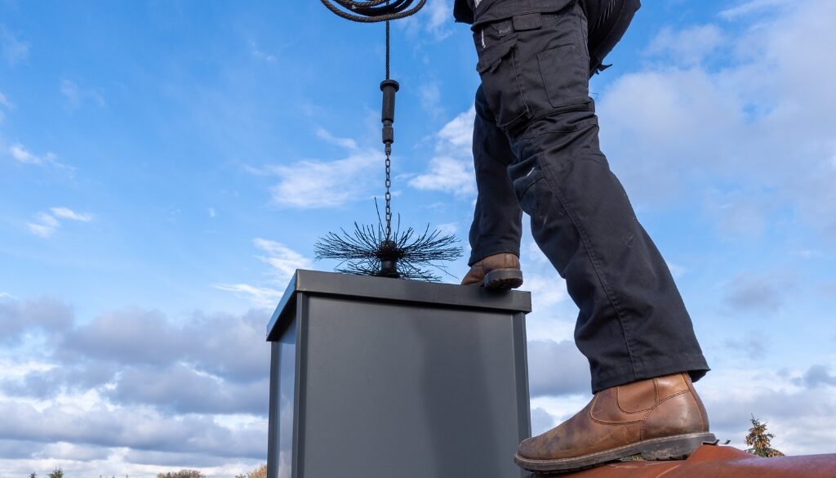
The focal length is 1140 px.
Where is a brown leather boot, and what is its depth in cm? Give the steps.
Location: (624, 428)
Edges: (514, 457), (701, 406)
Span in pixels = sqrt((701 - 514)^2 + (457 - 406)^2) = 194 px
Real span: about 28.6 cm
Depth = focal length * real span / span in pixels = 1140 * 28.6 / 194 = 168.1 cm
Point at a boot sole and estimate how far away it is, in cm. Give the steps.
Location: (613, 454)
Edges: (521, 466), (717, 440)
Span in pixels = sqrt((717 - 521)^2 + (466 - 440)^2) = 198 px
Real span: about 28.9 cm
Depth = focal length * real span / span in pixels = 1140 * 28.9 / 198 = 166.4 cm
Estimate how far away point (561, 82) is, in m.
1.834
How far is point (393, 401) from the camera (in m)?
2.269
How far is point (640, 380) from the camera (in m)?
1.688
